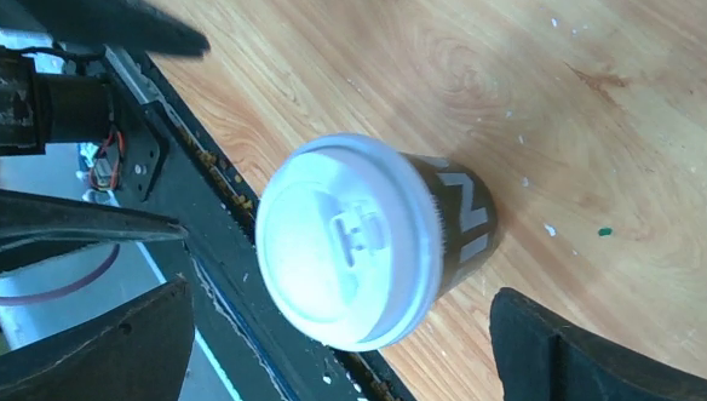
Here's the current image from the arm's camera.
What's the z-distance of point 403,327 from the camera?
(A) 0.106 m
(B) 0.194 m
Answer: (B) 0.194 m
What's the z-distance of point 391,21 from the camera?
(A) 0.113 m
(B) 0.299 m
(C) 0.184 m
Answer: (B) 0.299 m
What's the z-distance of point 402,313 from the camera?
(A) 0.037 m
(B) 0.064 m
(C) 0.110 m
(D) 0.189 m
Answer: (D) 0.189 m
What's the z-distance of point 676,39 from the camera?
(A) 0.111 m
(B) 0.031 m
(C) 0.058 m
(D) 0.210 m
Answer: (D) 0.210 m
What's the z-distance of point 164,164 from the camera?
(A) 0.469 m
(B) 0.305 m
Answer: (A) 0.469 m
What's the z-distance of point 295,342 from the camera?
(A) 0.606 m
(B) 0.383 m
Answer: (B) 0.383 m
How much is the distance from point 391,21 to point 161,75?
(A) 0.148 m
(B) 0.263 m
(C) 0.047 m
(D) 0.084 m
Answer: (B) 0.263 m
